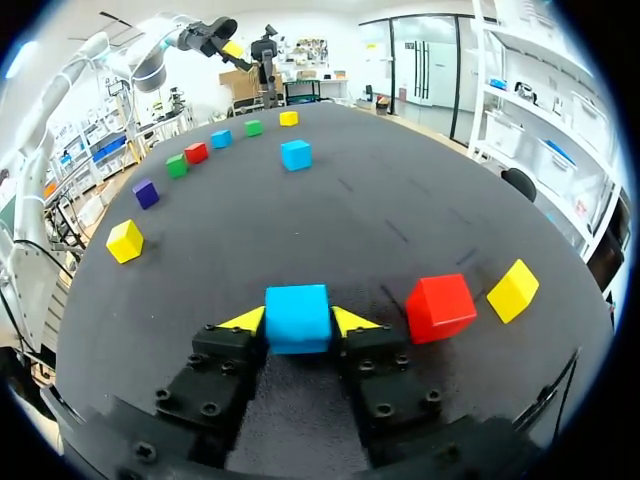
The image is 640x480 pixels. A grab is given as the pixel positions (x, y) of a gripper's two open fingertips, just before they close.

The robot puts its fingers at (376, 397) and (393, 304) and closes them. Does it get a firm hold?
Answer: No

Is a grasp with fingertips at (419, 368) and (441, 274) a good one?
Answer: Yes

